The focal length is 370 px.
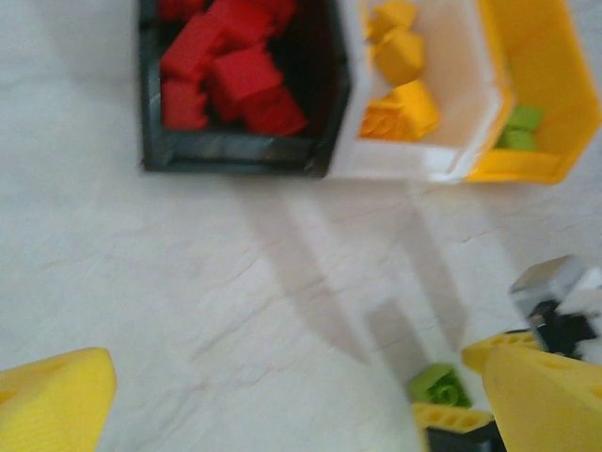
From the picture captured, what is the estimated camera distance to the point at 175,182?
0.247m

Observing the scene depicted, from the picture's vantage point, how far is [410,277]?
294 millimetres

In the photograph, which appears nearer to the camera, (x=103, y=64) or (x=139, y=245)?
(x=139, y=245)

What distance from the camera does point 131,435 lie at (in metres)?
0.202

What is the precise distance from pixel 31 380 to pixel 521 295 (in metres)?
0.199

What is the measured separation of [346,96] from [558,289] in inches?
5.94

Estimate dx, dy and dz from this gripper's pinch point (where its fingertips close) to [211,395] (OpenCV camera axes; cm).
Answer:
(-5.2, 6.7, 12.9)

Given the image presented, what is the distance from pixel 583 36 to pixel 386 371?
1.731 ft

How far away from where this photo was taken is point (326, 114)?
234mm

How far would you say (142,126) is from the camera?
199mm

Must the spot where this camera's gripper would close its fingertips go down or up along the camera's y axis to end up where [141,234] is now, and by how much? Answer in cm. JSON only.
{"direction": "up", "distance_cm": 3.0}

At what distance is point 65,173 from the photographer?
0.734 feet

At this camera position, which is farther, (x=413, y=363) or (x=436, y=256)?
(x=436, y=256)

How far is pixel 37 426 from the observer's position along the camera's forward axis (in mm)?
67

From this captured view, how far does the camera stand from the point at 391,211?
30.4 cm

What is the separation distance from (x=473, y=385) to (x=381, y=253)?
0.128 meters

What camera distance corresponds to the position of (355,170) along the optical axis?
0.847 ft

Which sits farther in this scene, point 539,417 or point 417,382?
point 417,382

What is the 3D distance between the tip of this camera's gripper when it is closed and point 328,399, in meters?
0.175

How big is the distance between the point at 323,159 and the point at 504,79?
0.499 ft

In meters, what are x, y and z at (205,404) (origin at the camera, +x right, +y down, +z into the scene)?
(-0.054, 0.106, 0.220)

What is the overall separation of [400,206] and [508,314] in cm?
13.7

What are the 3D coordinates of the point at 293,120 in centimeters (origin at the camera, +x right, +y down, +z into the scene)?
(-0.1, -7.5, 26.0)

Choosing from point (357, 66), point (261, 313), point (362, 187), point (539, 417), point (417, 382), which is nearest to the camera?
point (539, 417)

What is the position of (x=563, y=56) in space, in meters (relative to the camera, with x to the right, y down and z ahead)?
(0.242, -0.154, 0.329)

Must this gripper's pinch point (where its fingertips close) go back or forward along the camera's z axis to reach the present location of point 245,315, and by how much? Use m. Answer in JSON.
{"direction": "forward", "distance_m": 0.148}

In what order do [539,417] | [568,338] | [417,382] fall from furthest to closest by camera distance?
[417,382], [568,338], [539,417]
